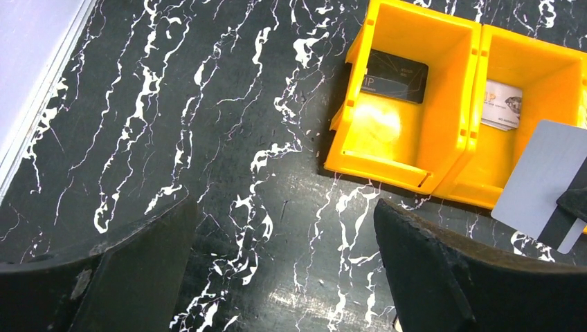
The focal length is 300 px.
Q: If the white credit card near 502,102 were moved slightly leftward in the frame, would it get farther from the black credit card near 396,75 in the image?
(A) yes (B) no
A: (B) no
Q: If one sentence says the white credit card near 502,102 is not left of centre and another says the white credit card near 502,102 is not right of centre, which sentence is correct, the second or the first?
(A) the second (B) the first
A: (B) the first
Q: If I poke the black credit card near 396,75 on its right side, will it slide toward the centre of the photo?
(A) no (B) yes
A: (B) yes
